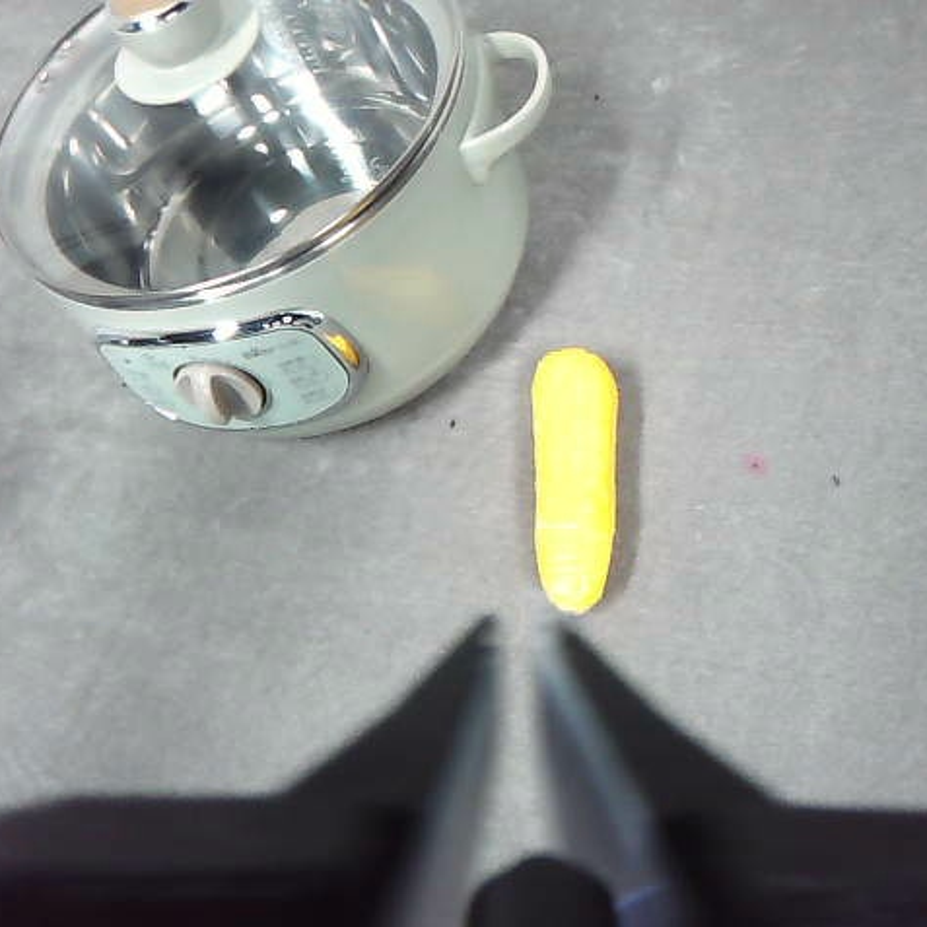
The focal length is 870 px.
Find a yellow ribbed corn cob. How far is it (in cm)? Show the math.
Pixel: (574, 383)
Endpoints: (575, 348), (575, 613)
Apparent span = 613 - 348 = 265 px
Physical span: about 13.0 cm
Distance from the camera = focal length * physical span / apparent span = 870 * 13.0 / 265 = 42.7 cm
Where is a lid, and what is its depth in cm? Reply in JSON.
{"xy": [193, 144], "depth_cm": 49.0}
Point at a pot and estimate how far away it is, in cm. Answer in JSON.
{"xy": [267, 195], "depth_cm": 52.1}
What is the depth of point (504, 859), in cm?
36.7
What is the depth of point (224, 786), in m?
0.406
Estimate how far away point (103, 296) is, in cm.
37.5
